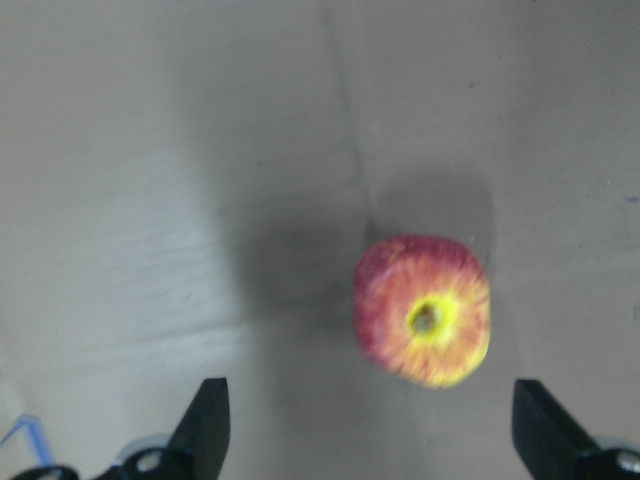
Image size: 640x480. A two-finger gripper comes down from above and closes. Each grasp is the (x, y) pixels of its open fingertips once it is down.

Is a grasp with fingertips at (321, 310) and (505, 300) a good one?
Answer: Yes

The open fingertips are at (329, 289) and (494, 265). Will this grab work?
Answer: Yes

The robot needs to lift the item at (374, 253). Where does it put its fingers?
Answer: [[331, 320], [499, 261]]

